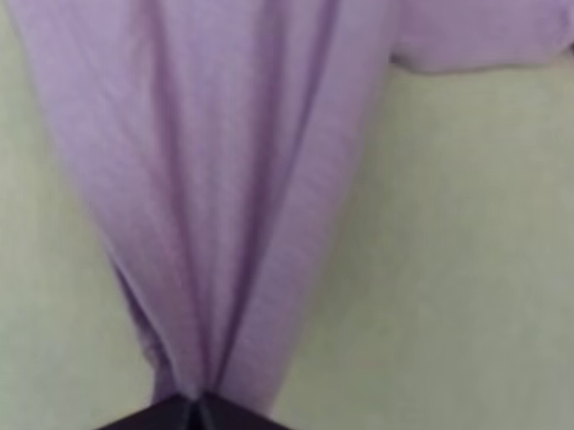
If you measured straight from the point at (482, 286) to the point at (171, 20) with a ruler, what would you get? -> 20.0 cm
Let me know whether the point at (138, 407) is farther from the camera than 30 cm. (Y/N) -> N
The point at (422, 253) and the point at (124, 285): which of them is farther from the lens? -> the point at (422, 253)
If you measured from the camera, would the point at (512, 179) or the point at (171, 20) be closer? -> the point at (171, 20)
Depth reading at the point at (356, 401)? -> 22.3 cm
depth from camera for the point at (482, 286) -> 24.4 cm
